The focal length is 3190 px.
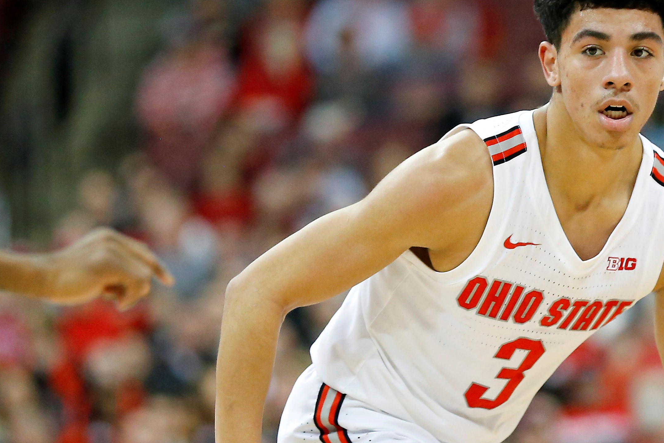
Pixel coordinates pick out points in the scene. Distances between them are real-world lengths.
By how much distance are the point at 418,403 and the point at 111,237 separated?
4.44 feet

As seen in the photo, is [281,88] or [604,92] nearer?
[604,92]

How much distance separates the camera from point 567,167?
775 cm

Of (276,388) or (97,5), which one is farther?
(97,5)

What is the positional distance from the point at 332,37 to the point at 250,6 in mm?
1627

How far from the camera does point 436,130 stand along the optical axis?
25.8 m

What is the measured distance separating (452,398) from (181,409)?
12.0 meters

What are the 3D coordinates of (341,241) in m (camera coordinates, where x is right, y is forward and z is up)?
(0.02, 7.12, -0.05)

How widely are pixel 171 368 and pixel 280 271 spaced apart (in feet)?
46.4

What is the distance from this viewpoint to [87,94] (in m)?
31.2

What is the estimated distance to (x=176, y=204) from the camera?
79.6 ft

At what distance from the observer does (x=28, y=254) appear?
9.06 m

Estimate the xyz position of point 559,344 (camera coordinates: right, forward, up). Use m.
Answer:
(0.57, 8.01, -0.31)

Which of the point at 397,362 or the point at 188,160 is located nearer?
the point at 397,362

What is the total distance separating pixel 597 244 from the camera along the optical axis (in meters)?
7.80

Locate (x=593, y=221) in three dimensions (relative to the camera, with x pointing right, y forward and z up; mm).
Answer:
(644, 7833, -1)

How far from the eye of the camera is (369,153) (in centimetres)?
2587

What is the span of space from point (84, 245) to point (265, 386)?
1910 millimetres

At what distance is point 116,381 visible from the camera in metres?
21.5

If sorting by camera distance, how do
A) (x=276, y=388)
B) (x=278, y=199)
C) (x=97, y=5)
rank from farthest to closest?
(x=97, y=5) → (x=278, y=199) → (x=276, y=388)

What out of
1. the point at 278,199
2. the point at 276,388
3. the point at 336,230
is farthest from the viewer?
the point at 278,199

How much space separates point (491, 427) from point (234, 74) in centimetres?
2056

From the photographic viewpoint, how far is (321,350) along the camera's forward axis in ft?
26.8
